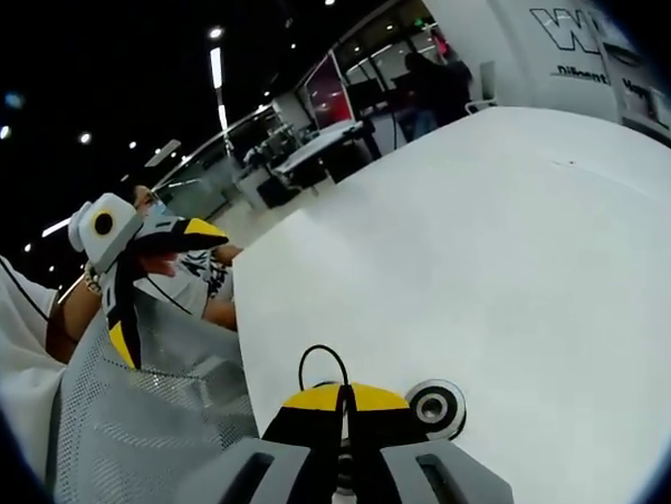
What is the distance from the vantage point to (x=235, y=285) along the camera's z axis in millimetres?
414

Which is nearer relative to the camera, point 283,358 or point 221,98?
point 283,358

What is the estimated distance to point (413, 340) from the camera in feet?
0.577

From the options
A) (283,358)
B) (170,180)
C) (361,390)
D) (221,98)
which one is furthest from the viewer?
(170,180)

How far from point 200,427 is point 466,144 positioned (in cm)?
67.4

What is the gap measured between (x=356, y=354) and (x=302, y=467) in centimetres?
15.5

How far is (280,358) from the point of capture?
226 millimetres

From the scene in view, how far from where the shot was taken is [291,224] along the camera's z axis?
511 mm

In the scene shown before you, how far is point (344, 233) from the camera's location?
367 millimetres

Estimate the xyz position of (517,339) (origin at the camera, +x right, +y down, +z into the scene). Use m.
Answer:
(0.134, 0.062, 0.127)

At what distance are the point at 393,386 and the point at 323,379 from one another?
0.210 feet

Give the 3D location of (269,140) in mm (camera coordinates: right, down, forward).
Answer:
(-1015, -1715, 3240)

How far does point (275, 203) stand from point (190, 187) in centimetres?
222.7

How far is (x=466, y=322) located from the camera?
163 millimetres

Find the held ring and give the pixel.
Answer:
[318,365]

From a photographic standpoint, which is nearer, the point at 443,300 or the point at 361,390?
the point at 361,390

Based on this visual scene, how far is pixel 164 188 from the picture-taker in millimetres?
3779

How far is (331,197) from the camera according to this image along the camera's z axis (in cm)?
53.5

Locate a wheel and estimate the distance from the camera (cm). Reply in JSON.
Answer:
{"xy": [437, 406], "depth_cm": 11.0}
